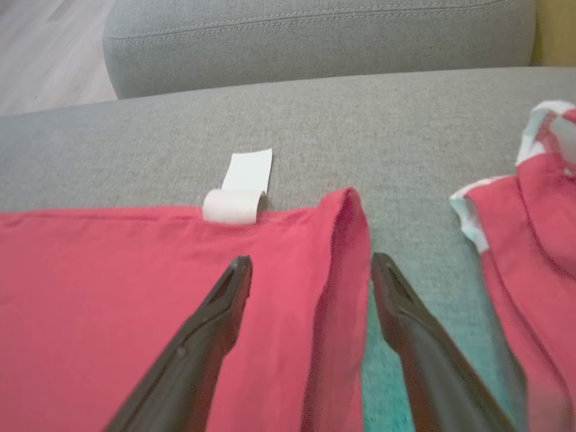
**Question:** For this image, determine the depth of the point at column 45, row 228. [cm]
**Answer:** 17.4

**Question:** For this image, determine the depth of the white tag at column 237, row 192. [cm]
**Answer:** 15.0

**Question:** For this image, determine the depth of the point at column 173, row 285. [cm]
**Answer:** 13.7

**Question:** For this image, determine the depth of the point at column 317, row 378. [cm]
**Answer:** 10.2

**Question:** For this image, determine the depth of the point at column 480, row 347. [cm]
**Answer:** 10.1

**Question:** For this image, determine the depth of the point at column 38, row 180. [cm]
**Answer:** 20.3

